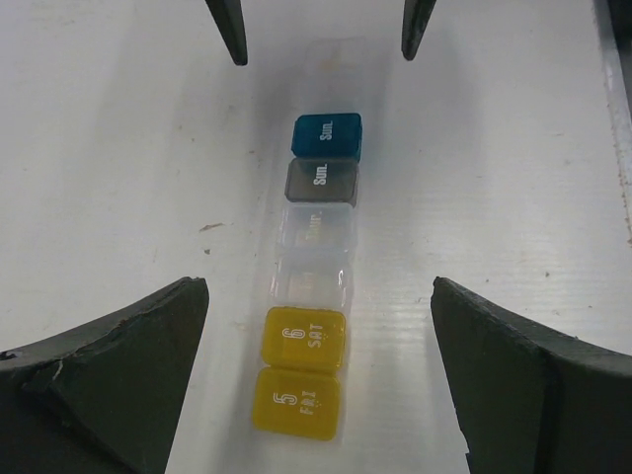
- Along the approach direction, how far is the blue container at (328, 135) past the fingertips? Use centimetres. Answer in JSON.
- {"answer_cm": 10.7}
